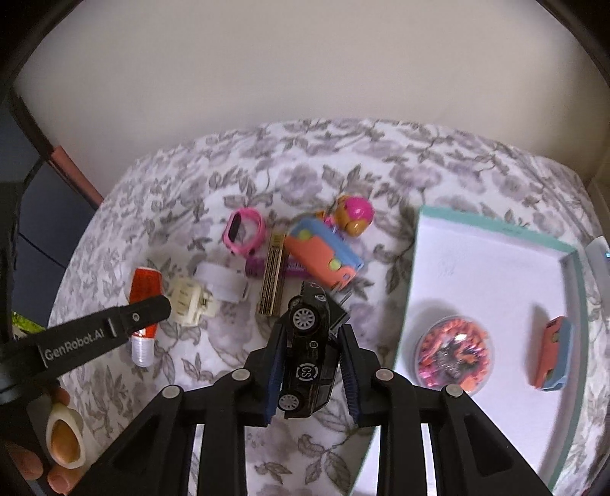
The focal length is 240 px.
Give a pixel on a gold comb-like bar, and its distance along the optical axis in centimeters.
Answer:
[273,279], 21.8 centimeters

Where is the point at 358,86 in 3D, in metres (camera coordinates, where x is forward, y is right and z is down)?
(0.316, 0.087, -0.322)

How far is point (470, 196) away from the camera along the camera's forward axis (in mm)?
237

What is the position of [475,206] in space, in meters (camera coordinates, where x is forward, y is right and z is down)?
(0.229, 0.205, -0.076)

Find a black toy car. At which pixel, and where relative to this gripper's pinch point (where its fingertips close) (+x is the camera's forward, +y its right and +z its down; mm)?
(309, 351), offset (-26, -1, 1)

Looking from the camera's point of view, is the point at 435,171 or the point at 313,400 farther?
the point at 435,171

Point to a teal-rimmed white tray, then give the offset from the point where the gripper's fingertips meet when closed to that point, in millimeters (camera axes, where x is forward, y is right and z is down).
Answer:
(496, 229), offset (61, 199, -79)

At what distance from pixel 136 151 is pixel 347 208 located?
2.792 feet

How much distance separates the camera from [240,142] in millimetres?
405

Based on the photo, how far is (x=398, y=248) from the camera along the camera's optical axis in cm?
23.2

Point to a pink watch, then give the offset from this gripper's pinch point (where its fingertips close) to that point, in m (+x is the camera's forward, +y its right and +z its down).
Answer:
(244, 231), offset (0.159, -0.084, -0.084)

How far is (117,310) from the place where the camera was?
8.1 cm

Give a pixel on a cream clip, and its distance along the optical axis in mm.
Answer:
(189, 301), 232 mm

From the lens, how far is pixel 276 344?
0.099 m

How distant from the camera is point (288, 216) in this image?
0.929 ft

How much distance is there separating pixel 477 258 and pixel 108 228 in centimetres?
72.3

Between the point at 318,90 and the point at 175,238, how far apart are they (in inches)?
14.22

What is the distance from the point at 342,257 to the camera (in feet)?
0.686

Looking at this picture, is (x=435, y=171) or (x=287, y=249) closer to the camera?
(x=287, y=249)

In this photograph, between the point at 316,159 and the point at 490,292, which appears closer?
the point at 490,292

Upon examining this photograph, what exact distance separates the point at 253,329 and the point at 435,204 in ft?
0.818

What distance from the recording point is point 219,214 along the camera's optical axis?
12.45 inches
